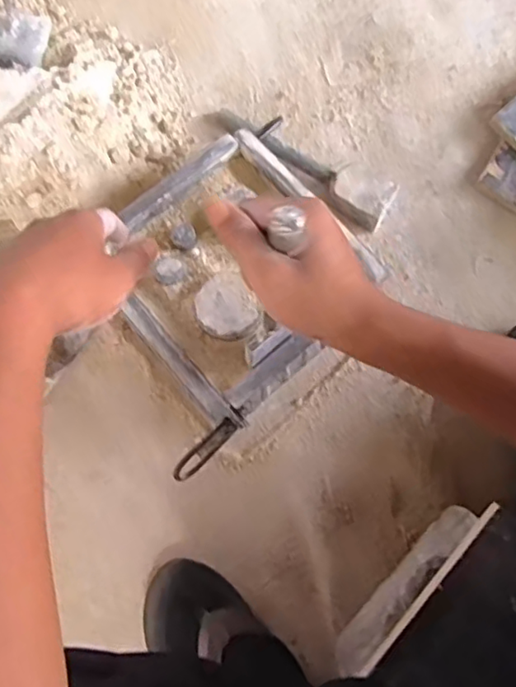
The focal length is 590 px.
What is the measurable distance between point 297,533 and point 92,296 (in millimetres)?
466

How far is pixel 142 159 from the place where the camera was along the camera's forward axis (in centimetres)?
74.5

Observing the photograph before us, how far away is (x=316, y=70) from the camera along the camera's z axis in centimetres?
79.9

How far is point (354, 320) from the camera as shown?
1.151ft

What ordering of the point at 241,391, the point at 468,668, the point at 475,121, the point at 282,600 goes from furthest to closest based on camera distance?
the point at 475,121, the point at 282,600, the point at 241,391, the point at 468,668

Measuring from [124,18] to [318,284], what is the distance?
66.9 centimetres

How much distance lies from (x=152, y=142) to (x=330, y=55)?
0.284 meters

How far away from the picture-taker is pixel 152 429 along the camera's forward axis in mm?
714

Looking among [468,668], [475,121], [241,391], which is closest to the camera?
[468,668]

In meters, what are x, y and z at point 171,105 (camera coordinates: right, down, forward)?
(-0.116, -0.325, 0.781)

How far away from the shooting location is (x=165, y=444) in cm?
71.5

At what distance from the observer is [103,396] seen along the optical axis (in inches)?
28.18

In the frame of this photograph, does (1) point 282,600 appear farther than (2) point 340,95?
No

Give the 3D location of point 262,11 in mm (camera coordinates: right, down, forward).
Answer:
(7, -472, 805)

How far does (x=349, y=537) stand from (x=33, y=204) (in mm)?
536

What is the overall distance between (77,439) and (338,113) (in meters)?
0.540

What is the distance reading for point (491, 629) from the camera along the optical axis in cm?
49.6

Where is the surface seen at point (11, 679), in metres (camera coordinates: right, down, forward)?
(-0.081, 0.110, 0.206)

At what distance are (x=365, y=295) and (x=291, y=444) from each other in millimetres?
384

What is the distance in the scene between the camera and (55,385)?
71.7 cm

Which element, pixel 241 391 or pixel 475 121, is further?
pixel 475 121

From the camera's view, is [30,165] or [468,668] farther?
[30,165]

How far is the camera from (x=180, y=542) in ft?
2.251
